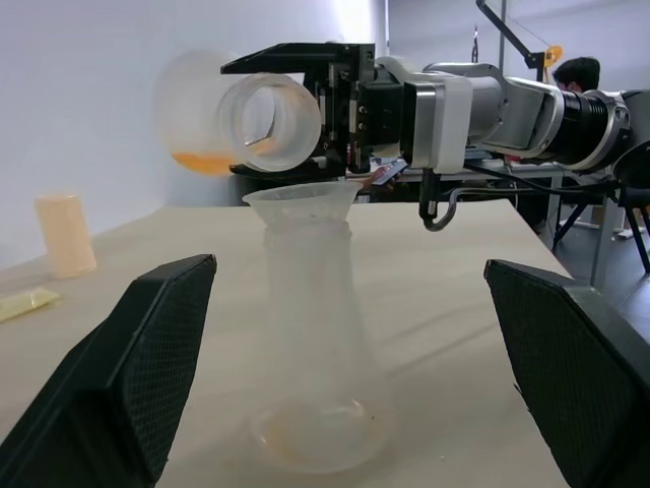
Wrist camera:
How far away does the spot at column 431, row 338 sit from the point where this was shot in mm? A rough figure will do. 319 millimetres.
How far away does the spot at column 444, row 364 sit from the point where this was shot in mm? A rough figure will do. 283 millimetres.
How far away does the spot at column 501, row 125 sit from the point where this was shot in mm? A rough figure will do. 286 millimetres.
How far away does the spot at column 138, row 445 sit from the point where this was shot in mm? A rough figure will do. 63 millimetres.
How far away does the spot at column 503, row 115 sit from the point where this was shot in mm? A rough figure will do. 282 millimetres.
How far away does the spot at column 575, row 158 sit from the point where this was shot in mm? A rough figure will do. 312 millimetres.
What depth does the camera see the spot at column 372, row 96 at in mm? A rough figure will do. 223 millimetres.
